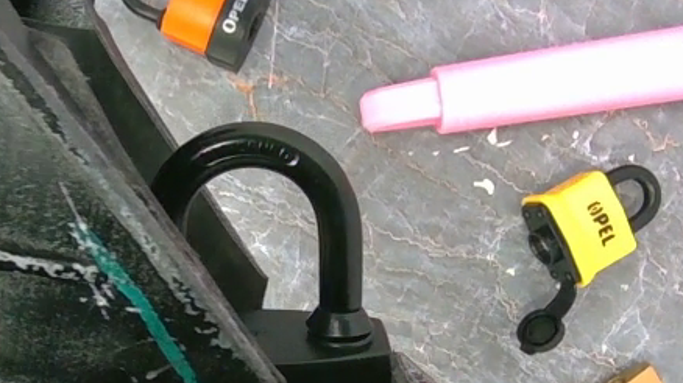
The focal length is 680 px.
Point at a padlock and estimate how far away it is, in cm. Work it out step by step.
Location: (579, 223)
Edge pixels: (522, 209), (598, 271)
Size in pixels = √((598 - 522)² + (271 - 209)²) = 98 px
Physical size ≈ 4.6 cm
Distance = focal length · physical size / size in pixels = 680 · 4.6 / 98 = 31.9 cm
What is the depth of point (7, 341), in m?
0.096
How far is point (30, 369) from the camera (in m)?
0.098
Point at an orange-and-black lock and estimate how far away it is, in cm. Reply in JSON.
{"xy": [212, 16], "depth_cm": 31.9}
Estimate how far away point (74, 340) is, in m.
0.097
